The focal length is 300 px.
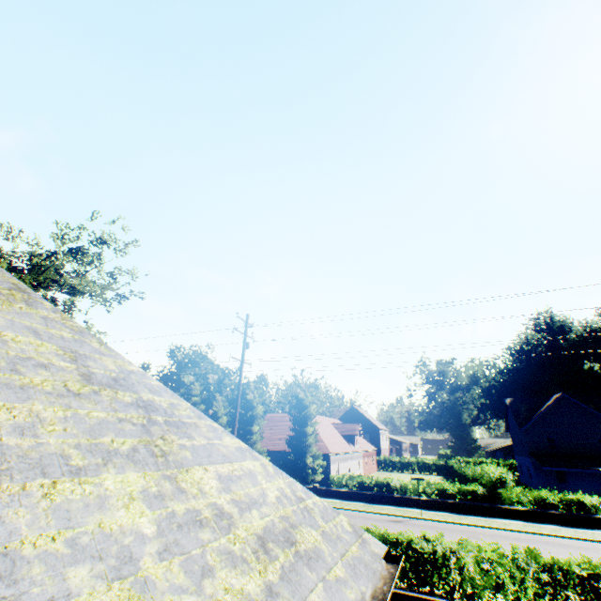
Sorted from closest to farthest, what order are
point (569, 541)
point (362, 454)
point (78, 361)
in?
1. point (78, 361)
2. point (569, 541)
3. point (362, 454)

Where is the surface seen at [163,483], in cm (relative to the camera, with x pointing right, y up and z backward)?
(-113, -151, -249)

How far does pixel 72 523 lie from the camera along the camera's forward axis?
5.71ft

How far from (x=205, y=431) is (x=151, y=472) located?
3.97 ft

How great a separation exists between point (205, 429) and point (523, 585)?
41.9 feet

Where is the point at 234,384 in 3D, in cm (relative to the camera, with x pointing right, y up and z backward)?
(-922, -1170, -4184)

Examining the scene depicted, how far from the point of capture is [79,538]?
66.7 inches

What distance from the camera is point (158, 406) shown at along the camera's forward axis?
3.48 metres

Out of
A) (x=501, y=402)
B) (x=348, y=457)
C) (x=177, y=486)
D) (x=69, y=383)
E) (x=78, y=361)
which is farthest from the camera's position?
(x=501, y=402)

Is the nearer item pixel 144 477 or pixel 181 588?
pixel 181 588

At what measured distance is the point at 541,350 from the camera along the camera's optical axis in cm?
5312

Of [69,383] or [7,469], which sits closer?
[7,469]

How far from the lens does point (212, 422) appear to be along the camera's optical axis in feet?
13.3

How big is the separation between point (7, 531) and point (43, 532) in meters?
0.16

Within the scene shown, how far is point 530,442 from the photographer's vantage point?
124ft

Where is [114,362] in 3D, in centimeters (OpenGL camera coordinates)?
(-228, -75, -368)

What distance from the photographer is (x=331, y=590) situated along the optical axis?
2.73m

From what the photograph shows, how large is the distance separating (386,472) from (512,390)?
2708 centimetres

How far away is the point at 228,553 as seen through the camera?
7.57ft

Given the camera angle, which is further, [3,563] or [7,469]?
[7,469]

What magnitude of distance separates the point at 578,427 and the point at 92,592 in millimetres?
51646

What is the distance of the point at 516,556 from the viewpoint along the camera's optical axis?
938 cm

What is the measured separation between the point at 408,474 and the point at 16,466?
56959 mm
